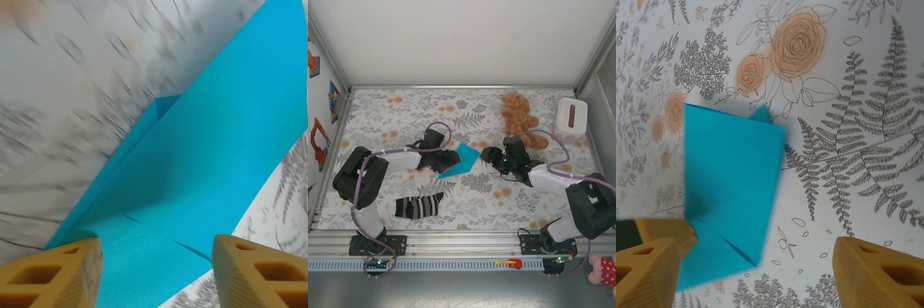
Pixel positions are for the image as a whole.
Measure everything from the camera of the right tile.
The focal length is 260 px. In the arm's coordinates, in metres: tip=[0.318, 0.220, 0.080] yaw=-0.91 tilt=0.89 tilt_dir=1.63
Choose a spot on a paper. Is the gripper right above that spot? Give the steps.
Paper: pixel (731, 178)
Going straight down, the gripper lands at: (842, 219)
Error right in the image ≈ -0.084 m
Error up in the image ≈ 0.019 m
Image right, in the arm's axes = (cos(yaw), sin(yaw)) = (cos(-0.91), sin(-0.91)) = (0.614, -0.790)
Image up, in the arm's axes = (-sin(yaw), cos(yaw)) = (0.790, 0.614)
Move = error right · image right + error up · image up = -0.084 · (0.614, -0.790) + 0.019 · (0.790, 0.614) = (-0.037, 0.078) m
Goal = tip + move = (0.318, 0.220) + (-0.037, 0.078) = (0.281, 0.298) m
Length of the move = √((-0.037)² + 0.078²) = 0.086 m
Lined up (within 0.02 m)? 0.086 ≥ 0.02, so no
